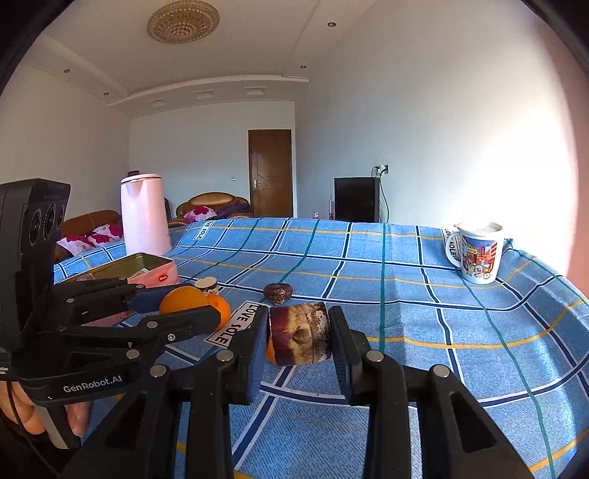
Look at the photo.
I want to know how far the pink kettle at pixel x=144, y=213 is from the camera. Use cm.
46.9 centimeters.
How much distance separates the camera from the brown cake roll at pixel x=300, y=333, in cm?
10.3 centimeters.
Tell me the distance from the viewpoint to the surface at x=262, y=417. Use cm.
13.0 centimeters.
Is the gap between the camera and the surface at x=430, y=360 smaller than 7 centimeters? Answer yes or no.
No.
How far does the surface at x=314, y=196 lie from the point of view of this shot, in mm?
3531 millimeters.
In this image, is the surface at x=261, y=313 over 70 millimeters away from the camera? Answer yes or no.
Yes.
